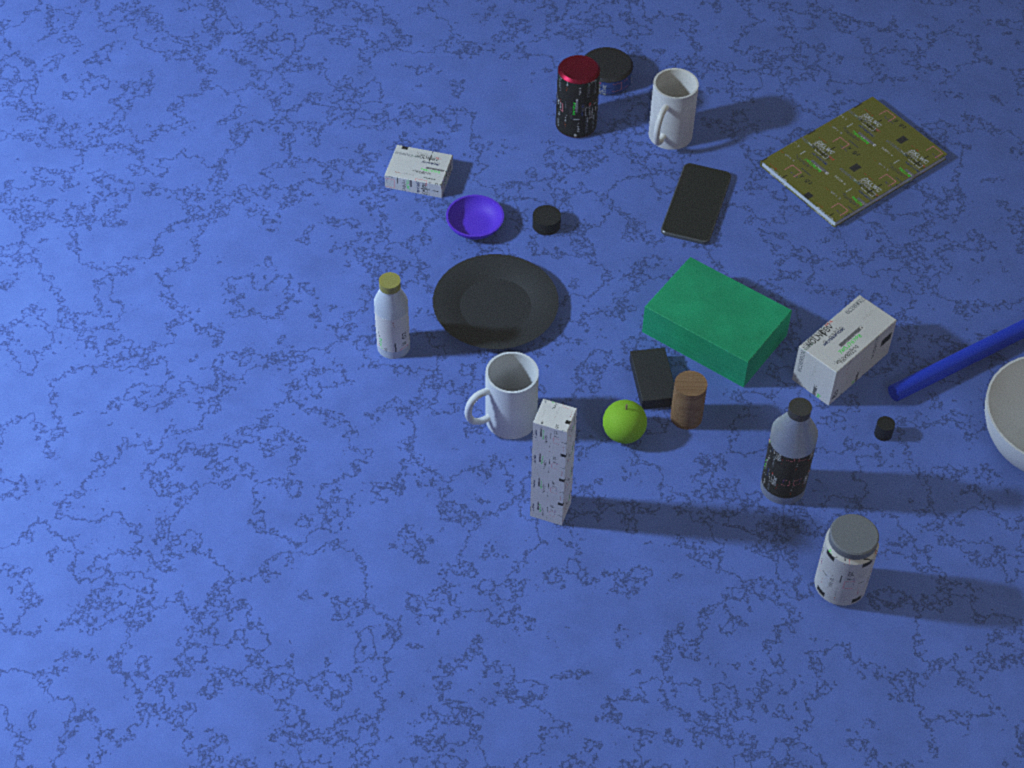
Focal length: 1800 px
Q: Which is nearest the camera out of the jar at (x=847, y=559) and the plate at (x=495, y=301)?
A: Between the jar at (x=847, y=559) and the plate at (x=495, y=301), the one that comes first in depth is the jar.
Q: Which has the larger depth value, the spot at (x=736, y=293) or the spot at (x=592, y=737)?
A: Of the two, the spot at (x=736, y=293) and the spot at (x=592, y=737), the farther is the spot at (x=736, y=293).
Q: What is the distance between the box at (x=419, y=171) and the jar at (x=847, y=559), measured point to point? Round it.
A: The distance from the box at (x=419, y=171) to the jar at (x=847, y=559) is 94 centimetres.
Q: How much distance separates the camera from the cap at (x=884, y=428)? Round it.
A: The depth of the cap at (x=884, y=428) is 248 centimetres.
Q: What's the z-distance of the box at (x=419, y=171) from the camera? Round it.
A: The camera sees the box at (x=419, y=171) at a depth of 278 centimetres.
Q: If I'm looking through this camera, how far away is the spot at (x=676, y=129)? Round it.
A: The spot at (x=676, y=129) has a depth from the camera of 282 centimetres.
